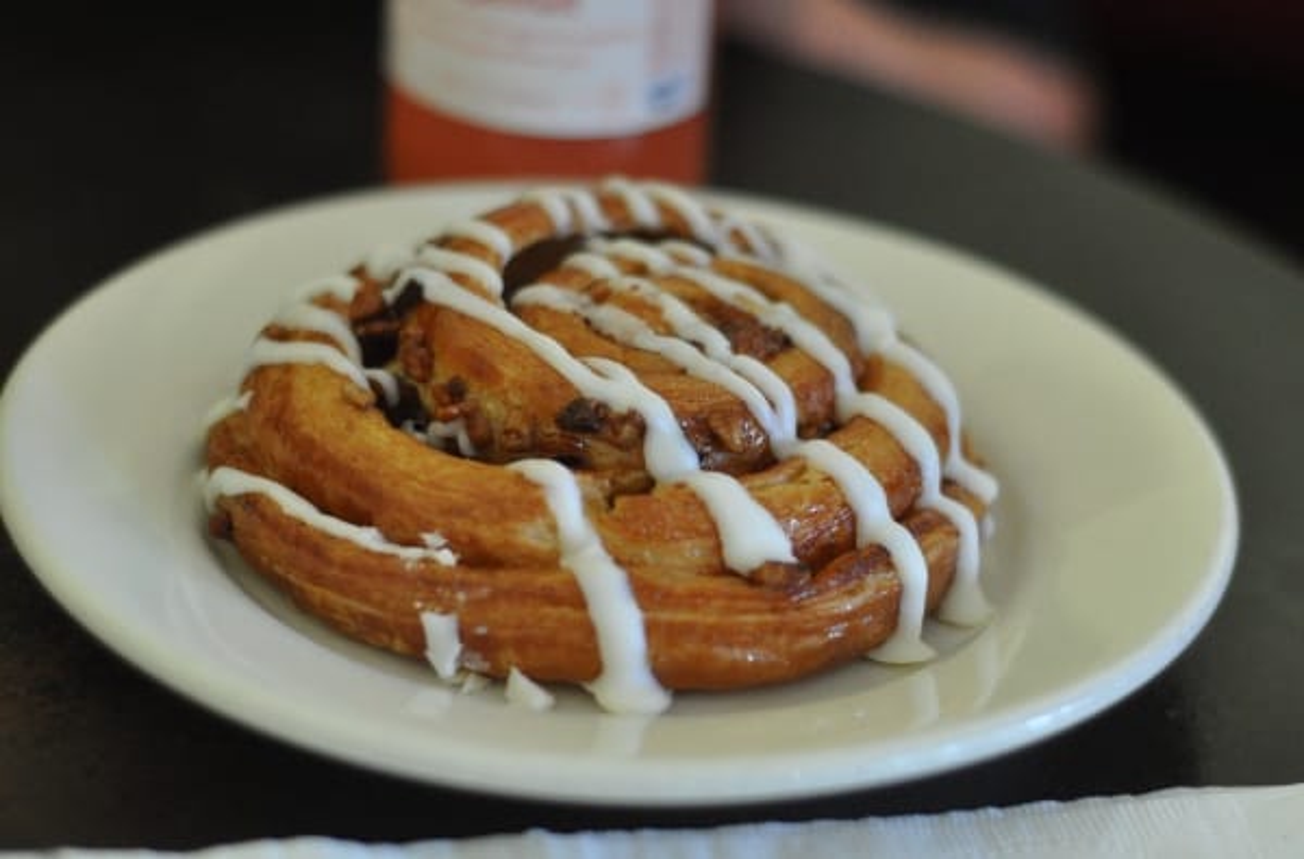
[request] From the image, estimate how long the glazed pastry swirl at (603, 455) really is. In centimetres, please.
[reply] 12.0 cm
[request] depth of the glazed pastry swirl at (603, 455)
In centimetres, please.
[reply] 42.1 cm
